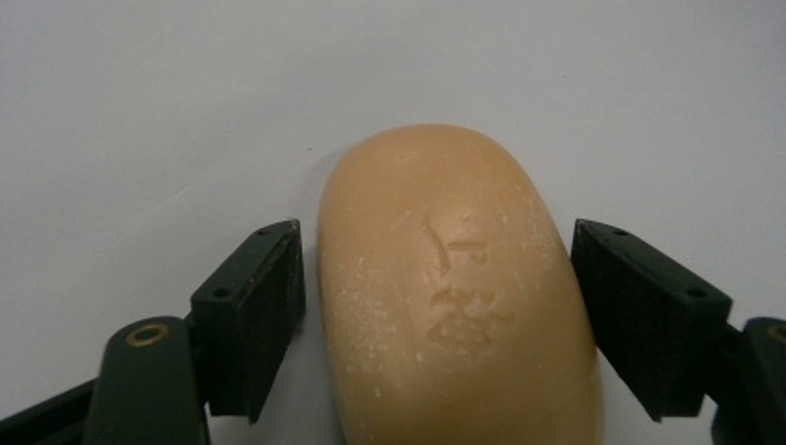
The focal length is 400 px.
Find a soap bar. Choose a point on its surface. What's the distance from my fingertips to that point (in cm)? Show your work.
Where the fingertips would meet: at (427, 249), depth ≈ 11.4 cm
Soap bar: at (460, 334), depth ≈ 7.5 cm
Ahead = object depth - fingertip depth = 7.5 - 11.4 = -3.9 cm
Right of the fingertips ≈ 0.3 cm
Down from the fingertips ≈ 1.3 cm
Straight-line distance = √(ahead² + right² + down²) = √((-3.9)² + 0.3² + 1.3²) = 4.1 cm
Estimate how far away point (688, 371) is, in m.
0.062
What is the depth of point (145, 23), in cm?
14.1
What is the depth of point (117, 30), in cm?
13.9
